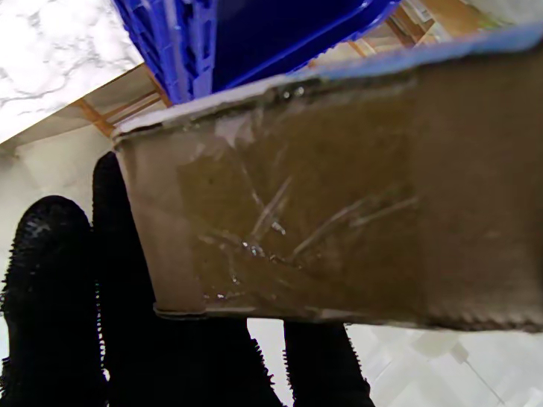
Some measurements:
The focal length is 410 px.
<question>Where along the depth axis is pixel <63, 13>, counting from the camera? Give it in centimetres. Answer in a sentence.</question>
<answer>The z-distance from the camera to pixel <63, 13> is 34.5 centimetres.</answer>
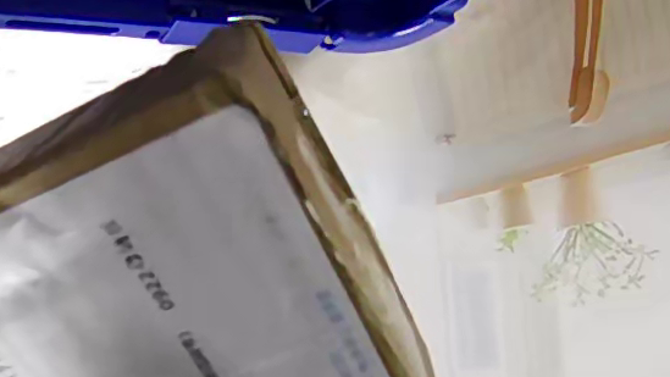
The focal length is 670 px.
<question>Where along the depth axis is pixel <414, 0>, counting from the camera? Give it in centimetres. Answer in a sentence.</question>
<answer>The z-distance from the camera to pixel <414, 0> is 27.4 centimetres.</answer>
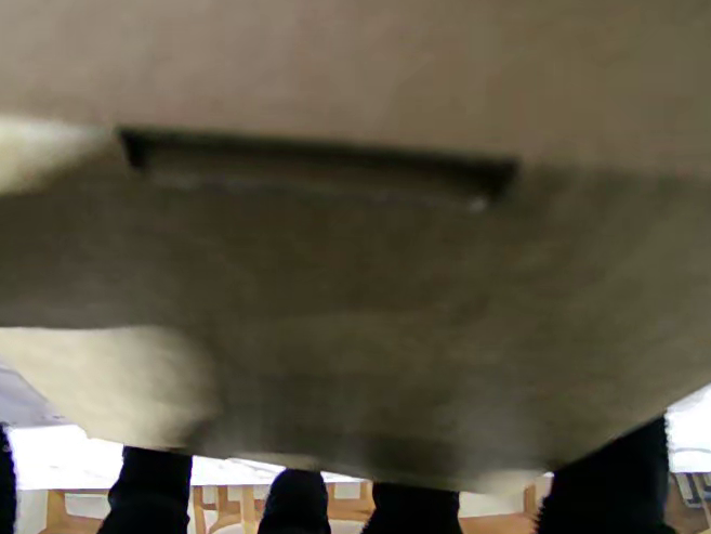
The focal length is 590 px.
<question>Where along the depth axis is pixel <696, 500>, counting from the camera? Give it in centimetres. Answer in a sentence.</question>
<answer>The z-distance from the camera to pixel <696, 500> is 55.6 centimetres.</answer>
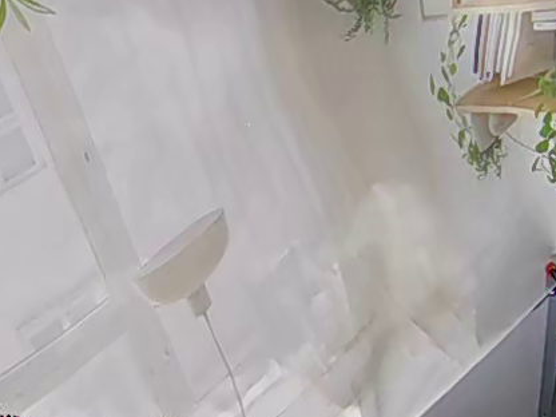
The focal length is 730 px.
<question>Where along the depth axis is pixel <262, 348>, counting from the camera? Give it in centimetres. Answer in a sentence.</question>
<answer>The z-distance from the camera to pixel <262, 348> is 86.3 centimetres.</answer>
